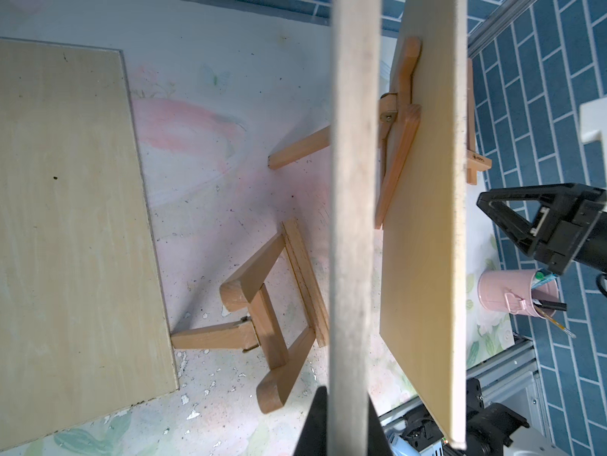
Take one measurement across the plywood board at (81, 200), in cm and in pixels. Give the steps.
Physical size ~ 45.0 cm
Opposite edges: (81, 48), (81, 422)
Apparent size = 422 - 48 = 374 px
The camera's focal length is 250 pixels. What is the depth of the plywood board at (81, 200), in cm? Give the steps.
Depth = focal length * physical size / apparent size = 250 * 45.0 / 374 = 30.1 cm
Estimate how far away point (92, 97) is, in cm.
34.2
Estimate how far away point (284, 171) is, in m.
0.44
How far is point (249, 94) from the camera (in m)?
0.43
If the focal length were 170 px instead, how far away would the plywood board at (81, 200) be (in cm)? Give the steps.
Depth = focal length * physical size / apparent size = 170 * 45.0 / 374 = 20.5 cm
